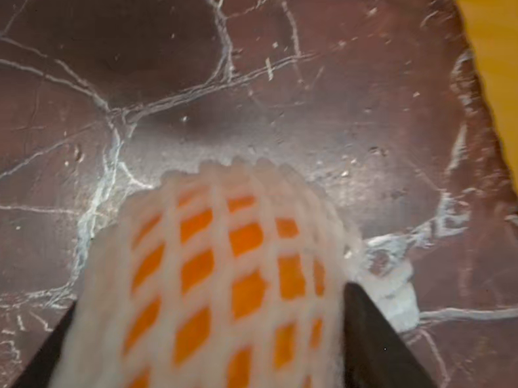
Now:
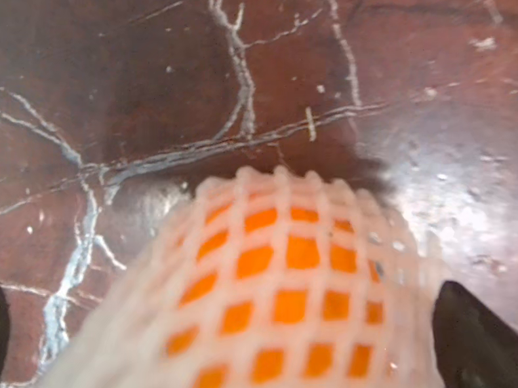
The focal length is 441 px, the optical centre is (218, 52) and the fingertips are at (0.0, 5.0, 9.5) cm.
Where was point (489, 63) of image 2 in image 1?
[374, 24]
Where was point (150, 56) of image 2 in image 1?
[160, 27]
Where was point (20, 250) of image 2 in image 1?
[59, 181]
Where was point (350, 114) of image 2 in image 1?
[293, 61]
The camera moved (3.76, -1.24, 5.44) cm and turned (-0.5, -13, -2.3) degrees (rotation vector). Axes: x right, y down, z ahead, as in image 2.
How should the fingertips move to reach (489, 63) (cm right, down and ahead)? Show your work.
In image 1: (374, 24)
Lens distortion: small, but non-square pixels can throw off triangulation
Depth by eye ≈ 12.2 cm
Right of the camera = (x - centre x) · depth / focal length = (489 - 218) · 12.2 / 441 = 7.5 cm
Down from the camera = (y - centre y) · depth / focal length = (63 - 52) · 12.2 / 441 = 0.3 cm
From the fingertips = (right, down, depth) - fingertips = (7.5, 0.3, 12.2) - (0.0, 5.0, 9.5) = (7.5, -4.7, 2.7) cm
Is that point where the fingertips would close? no
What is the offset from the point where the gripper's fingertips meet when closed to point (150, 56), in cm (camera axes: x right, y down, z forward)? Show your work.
In image 1: (160, 27)
Lens distortion: small
Without the rotation = (160, 27) rotated by (0.5, 13, 2.3) degrees = (262, 23)
Parallax in x = 262 - 150 = 112 px
Pixels from centre = 262 - 218 = 44 px
Depth = (focal length · move right - pixels from centre · move ahead) / parallax = (441 · 3.76 - 44 · 5.44) / 112 = (1658.16 - 239.36) / 112 = 1418.8 / 112 = 12.7 cm
Right of the camera = (x - centre x) · depth / focal length = (150 - 218) · 12.7 / 441 = -2.0 cm
Down from the camera = (y - centre y) · depth / focal length = (56 - 52) · 12.7 / 441 = 0.1 cm
From the fingertips = (right, down, depth) - fingertips = (-2.0, 0.1, 12.7) - (0.0, 5.0, 9.5) = (-2.0, -4.9, 3.2) cm
Is that point where the fingertips would close? no
